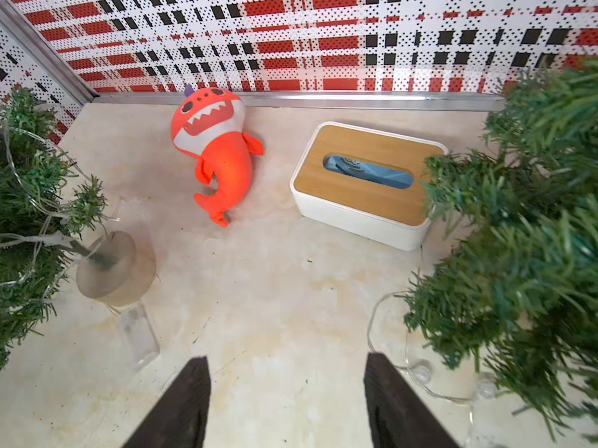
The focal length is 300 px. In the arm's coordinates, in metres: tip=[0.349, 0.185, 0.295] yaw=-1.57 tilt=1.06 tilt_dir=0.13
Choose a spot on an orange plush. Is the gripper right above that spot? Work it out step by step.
Orange plush: at (207, 123)
Going straight down, the gripper lands at: (343, 412)
Gap right in the picture ≈ -0.164 m
Gap up in the picture ≈ 0.348 m
Picture right, in the arm's axes = (cos(yaw), sin(yaw)) = (cos(-1.57), sin(-1.57)) = (0.001, -1.000)
Picture up, in the arm's axes = (-sin(yaw), cos(yaw)) = (1.000, 0.001)
Move = gap right * picture right + gap up * picture up = -0.164 * (0.001, -1.000) + 0.348 * (1.000, 0.001) = (0.348, 0.164) m
Target = tip + move = (0.349, 0.185) + (0.348, 0.164) = (0.697, 0.349) m
Length of the move = sqrt(0.348^2 + 0.164^2) = 0.385 m
Lined up (within 0.02 m)? 0.385 >= 0.02, so no
